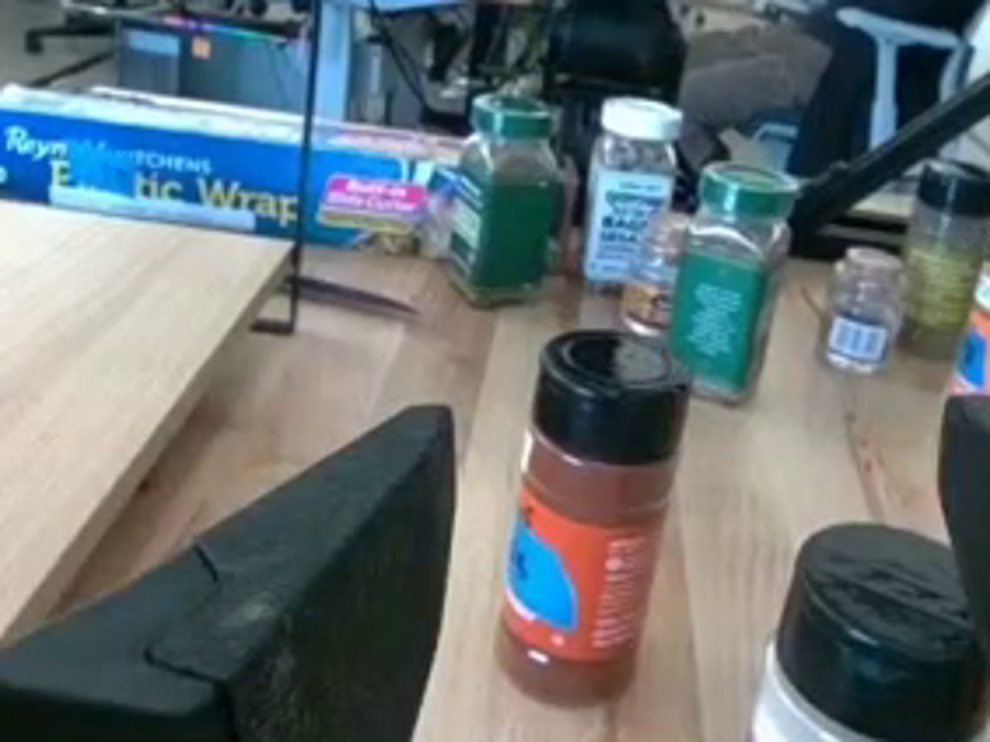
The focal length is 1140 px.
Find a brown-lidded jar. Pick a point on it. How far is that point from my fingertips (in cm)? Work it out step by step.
Where the fingertips would meet: at (689, 451), depth ~ 11.0 cm
Brown-lidded jar: at (596, 505), depth ~ 31.6 cm
Ahead = object depth - fingertip depth = 31.6 - 11.0 = 20.6 cm
Right of the fingertips ~ -0.7 cm
Down from the fingertips ~ 5.1 cm
Total distance = sqrt(ahead**2 + right**2 + down**2) = sqrt(20.6**2 + (-0.7)**2 + 5.1**2) = 21.2 cm
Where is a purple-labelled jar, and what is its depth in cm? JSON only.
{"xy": [858, 698], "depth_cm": 21.0}
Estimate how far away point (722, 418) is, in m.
0.532
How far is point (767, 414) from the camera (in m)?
0.544
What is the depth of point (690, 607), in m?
0.392
